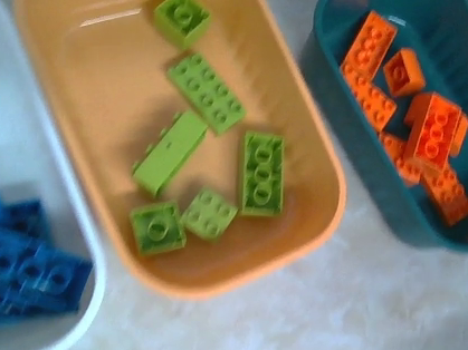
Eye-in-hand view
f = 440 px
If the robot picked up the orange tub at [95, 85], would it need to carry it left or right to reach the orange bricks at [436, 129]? Right
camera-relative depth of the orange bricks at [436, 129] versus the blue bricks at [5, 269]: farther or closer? Farther
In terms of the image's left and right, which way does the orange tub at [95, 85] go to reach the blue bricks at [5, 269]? Left
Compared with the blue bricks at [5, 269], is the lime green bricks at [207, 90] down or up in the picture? Up
